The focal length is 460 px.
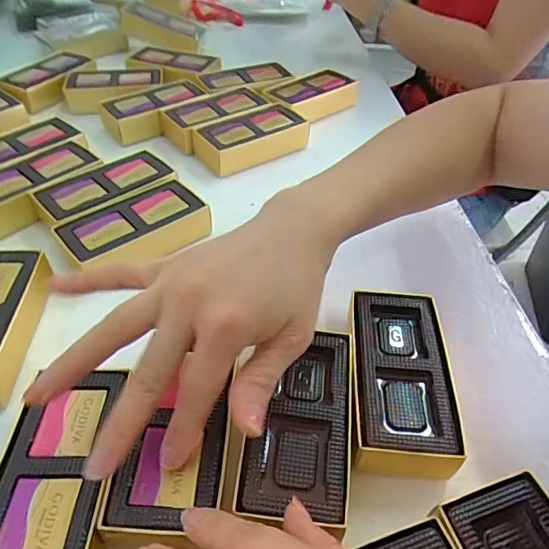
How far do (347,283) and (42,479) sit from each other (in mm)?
242

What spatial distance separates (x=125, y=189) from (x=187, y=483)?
260 mm

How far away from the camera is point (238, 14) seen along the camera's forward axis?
77.7 cm

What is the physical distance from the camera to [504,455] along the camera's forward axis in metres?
0.273

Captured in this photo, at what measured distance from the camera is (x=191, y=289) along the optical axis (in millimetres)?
219

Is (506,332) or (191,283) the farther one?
(506,332)

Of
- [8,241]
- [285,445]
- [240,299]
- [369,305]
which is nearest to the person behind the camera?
[240,299]

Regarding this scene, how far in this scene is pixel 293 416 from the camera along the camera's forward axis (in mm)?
253

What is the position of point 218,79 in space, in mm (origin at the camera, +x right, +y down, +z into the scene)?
(-68, -237, 554)

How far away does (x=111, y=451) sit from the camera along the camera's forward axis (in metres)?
0.203

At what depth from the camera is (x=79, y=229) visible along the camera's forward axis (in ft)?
1.176

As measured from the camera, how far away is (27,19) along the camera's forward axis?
28.12 inches

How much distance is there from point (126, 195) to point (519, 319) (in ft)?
1.090

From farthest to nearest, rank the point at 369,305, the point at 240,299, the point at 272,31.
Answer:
the point at 272,31 > the point at 369,305 > the point at 240,299

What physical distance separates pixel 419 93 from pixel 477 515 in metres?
0.774

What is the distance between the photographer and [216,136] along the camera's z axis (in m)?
0.467

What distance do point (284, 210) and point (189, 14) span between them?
2.195 feet

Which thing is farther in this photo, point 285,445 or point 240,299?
point 285,445

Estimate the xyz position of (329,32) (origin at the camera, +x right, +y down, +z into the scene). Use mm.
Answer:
(96, -419, 789)

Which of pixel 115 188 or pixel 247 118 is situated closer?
pixel 115 188

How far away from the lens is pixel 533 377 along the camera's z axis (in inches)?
12.19

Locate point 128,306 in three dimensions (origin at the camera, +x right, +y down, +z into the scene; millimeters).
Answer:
(-73, 16, 227)

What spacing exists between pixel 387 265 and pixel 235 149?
0.628 ft
